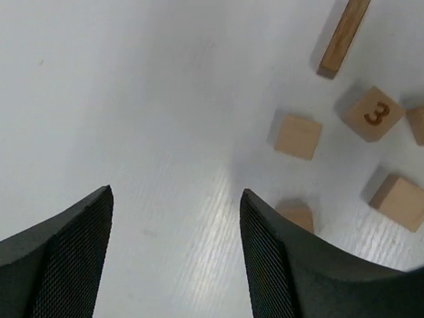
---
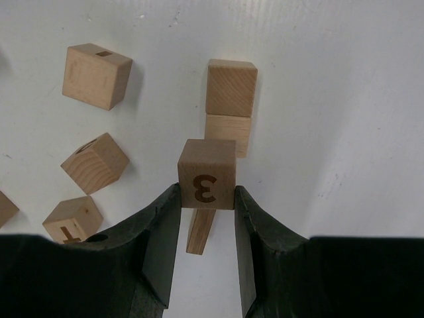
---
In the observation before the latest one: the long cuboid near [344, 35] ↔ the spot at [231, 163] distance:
13.7cm
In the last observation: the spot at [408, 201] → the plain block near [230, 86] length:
20.2cm
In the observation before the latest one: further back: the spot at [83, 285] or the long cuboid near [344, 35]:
The long cuboid near [344, 35]
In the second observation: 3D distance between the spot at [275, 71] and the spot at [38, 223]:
25.1cm
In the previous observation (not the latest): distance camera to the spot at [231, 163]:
32.0cm
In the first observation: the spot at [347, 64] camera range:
30.0cm
